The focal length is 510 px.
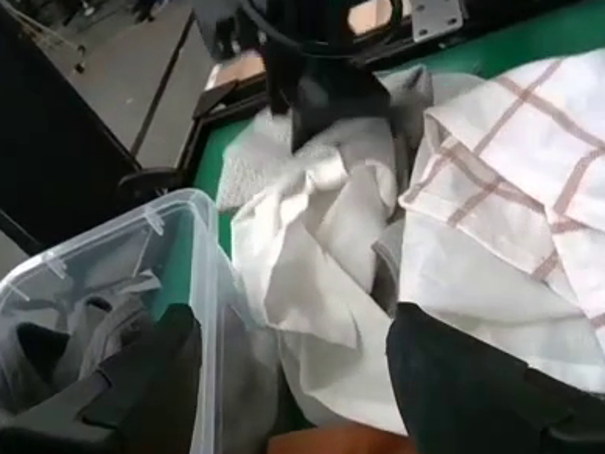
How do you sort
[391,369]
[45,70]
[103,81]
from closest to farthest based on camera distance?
[391,369] → [45,70] → [103,81]

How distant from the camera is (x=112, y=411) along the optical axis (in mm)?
59

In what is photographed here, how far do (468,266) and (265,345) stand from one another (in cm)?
13.8

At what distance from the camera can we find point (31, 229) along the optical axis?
6.037 feet

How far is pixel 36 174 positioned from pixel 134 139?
109.1 centimetres

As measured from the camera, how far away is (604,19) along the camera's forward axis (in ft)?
1.58

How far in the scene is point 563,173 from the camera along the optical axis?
29.5 cm

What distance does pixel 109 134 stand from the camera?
1.79m

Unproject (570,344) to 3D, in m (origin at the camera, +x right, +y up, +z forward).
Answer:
(0.138, -0.061, 0.276)

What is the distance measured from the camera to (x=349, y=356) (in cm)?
31.9

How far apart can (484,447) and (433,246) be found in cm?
24.8

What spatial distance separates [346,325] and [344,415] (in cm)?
6.2

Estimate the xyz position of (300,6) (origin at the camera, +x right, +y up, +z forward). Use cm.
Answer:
(-0.2, 14.6, 33.9)

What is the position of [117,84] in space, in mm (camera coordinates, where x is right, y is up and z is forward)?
(-1333, 1023, 3514)

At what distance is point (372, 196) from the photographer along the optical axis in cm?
36.8

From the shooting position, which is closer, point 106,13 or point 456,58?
point 456,58

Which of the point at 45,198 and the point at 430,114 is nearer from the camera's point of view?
the point at 430,114

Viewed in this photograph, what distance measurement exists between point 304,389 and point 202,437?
0.366 feet

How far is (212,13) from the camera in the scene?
0.33m

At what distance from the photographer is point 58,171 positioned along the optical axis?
5.780 ft

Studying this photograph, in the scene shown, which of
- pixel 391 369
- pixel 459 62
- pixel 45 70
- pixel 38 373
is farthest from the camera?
pixel 45 70

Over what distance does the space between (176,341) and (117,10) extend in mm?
5181

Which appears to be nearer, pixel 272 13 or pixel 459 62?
pixel 272 13
